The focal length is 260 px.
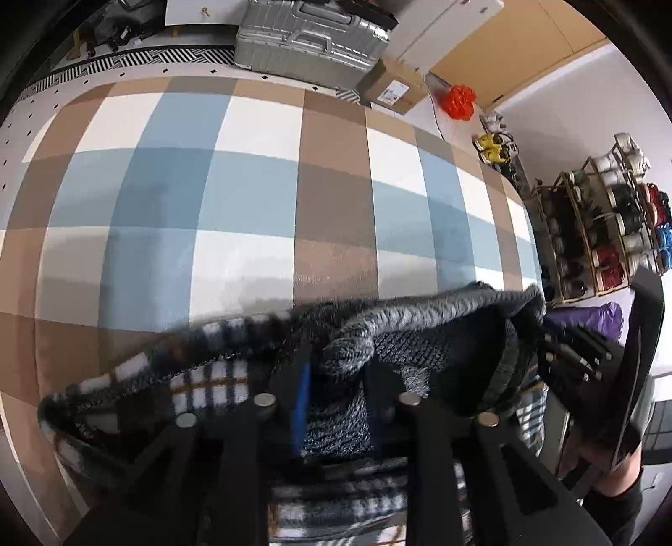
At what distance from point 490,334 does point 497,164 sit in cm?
159.1

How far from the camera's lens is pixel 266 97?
17.5 centimetres

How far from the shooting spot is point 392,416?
0.07 metres

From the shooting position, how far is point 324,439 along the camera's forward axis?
12.4cm

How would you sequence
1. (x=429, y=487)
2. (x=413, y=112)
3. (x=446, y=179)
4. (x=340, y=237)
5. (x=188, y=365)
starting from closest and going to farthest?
(x=429, y=487), (x=188, y=365), (x=340, y=237), (x=446, y=179), (x=413, y=112)

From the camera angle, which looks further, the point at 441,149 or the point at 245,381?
the point at 441,149

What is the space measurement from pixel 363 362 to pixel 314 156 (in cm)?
15.8

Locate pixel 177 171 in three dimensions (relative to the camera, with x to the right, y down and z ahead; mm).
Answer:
(-104, -76, 135)

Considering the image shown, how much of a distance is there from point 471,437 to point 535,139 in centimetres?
212.4

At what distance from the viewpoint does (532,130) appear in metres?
1.22

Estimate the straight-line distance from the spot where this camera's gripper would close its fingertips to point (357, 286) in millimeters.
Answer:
63

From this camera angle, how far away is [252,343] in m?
0.13

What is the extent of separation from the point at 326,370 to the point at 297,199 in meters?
0.12

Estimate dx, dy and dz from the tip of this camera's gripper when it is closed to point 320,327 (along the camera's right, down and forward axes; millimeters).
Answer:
(-8, -14, 8)

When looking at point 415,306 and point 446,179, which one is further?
point 446,179

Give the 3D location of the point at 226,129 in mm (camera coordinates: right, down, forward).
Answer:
(-81, -118, 155)

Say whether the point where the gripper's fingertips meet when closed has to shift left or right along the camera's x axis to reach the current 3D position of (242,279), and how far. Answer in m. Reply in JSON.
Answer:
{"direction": "left", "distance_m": 0.054}

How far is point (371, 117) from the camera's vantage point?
0.23 meters

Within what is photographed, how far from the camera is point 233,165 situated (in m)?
0.15

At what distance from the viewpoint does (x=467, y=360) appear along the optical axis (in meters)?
0.18

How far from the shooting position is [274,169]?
16.8 centimetres

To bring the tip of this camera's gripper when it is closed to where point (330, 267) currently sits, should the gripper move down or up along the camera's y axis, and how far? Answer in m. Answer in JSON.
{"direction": "up", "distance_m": 0.048}

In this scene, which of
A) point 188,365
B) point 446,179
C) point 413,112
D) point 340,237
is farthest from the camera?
point 413,112

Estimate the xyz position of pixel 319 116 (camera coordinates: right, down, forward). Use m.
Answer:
(-0.014, -0.154, 0.197)

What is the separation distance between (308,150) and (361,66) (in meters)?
0.84

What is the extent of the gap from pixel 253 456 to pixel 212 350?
0.08 meters
